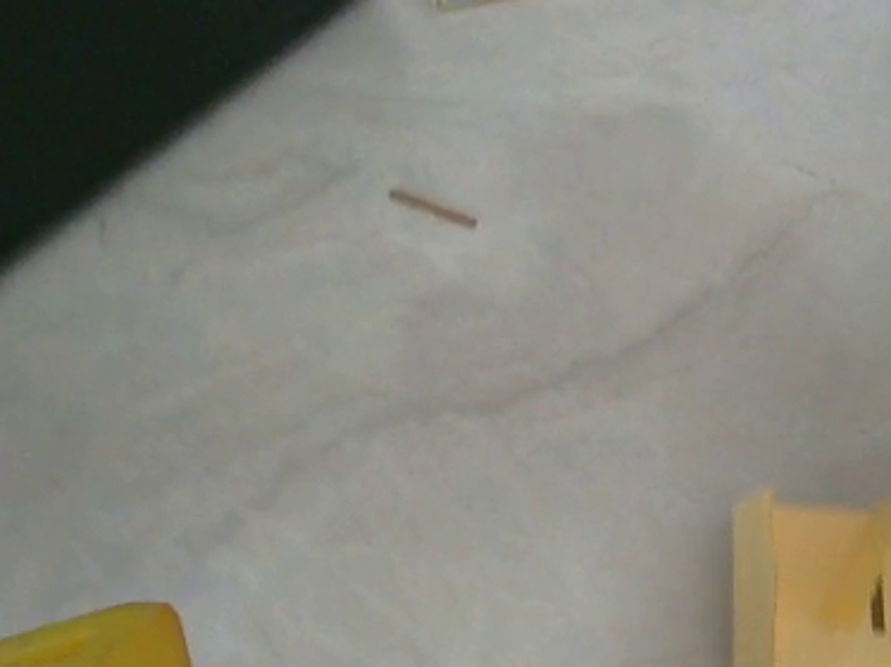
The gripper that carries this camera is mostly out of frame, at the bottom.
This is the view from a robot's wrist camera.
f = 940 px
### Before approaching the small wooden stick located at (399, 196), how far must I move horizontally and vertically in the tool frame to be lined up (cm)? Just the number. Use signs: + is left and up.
(+5.5, -5.8)

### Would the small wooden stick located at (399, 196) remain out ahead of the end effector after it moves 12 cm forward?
yep

